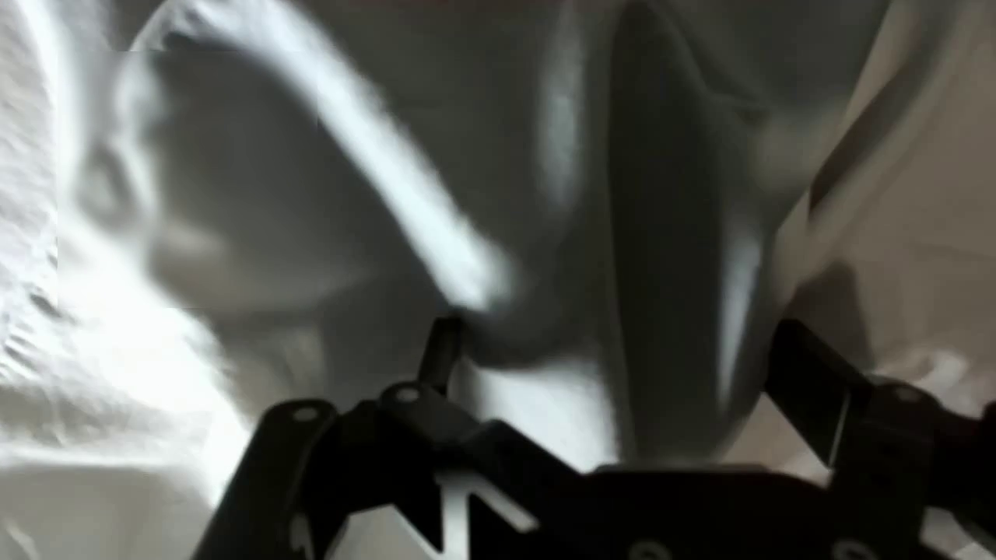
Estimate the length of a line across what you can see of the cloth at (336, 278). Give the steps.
True size: about 18.6 cm
Opposite edges: (58, 278), (795, 280)
Apparent size = sqrt((795 - 58)^2 + (280 - 278)^2) = 737 px
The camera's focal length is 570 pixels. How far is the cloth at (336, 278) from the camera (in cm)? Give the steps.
Distance from the camera = focal length * true size / apparent size = 570 * 18.6 / 737 = 14.4 cm
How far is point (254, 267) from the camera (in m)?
0.14
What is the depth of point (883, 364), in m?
0.16
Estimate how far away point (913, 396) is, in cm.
11.4
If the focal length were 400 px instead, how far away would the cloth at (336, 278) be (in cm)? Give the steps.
Distance from the camera = focal length * true size / apparent size = 400 * 18.6 / 737 = 10.1 cm
